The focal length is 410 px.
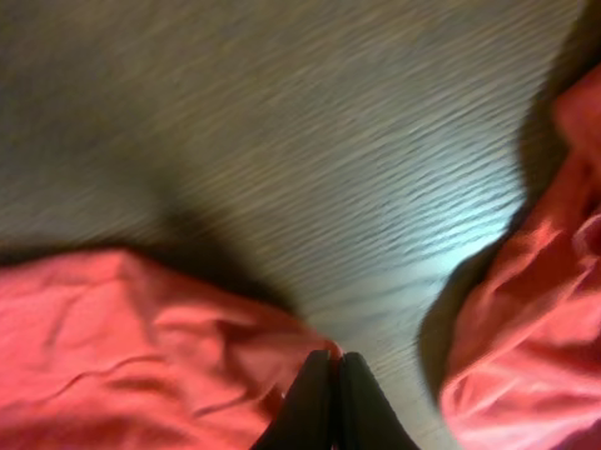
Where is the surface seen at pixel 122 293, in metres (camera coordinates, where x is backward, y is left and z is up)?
(-0.145, 0.061, -0.024)

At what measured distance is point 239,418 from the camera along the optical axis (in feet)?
0.527

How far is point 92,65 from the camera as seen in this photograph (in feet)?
0.403

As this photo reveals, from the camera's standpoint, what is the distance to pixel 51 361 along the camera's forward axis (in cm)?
15.2

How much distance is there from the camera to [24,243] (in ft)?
0.456

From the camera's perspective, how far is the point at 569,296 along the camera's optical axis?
147 millimetres

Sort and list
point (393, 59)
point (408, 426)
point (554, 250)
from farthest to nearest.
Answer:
point (408, 426)
point (554, 250)
point (393, 59)

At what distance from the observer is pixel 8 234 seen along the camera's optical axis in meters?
0.138

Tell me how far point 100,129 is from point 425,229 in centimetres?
11.6

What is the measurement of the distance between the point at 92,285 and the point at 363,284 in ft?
0.317

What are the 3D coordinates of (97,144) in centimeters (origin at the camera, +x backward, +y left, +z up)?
(-13.1, 6.3, 2.5)

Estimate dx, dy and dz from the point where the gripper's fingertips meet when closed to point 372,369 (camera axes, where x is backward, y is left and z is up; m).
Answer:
(-0.079, -0.024, -0.028)

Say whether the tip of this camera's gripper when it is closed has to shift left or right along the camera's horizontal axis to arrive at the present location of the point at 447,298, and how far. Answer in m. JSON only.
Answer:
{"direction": "right", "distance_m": 0.054}

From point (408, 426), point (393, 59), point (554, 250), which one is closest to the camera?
point (393, 59)

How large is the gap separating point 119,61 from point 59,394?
0.122 metres

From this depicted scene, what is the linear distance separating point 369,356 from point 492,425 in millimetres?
77

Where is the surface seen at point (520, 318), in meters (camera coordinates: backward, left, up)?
(-0.149, -0.084, -0.036)

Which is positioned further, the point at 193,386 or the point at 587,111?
the point at 193,386

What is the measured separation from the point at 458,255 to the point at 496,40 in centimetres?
8.0

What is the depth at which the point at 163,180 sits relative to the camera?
136 millimetres

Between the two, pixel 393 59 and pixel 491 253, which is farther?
pixel 491 253

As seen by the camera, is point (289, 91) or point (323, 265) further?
point (323, 265)

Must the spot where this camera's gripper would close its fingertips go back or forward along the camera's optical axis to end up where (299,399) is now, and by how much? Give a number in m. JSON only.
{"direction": "back", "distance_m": 0.026}

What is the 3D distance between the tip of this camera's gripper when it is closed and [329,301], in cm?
6.5

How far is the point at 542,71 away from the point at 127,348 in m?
0.179

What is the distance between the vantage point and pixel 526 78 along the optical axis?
136 millimetres

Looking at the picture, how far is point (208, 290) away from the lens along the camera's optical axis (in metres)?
0.148
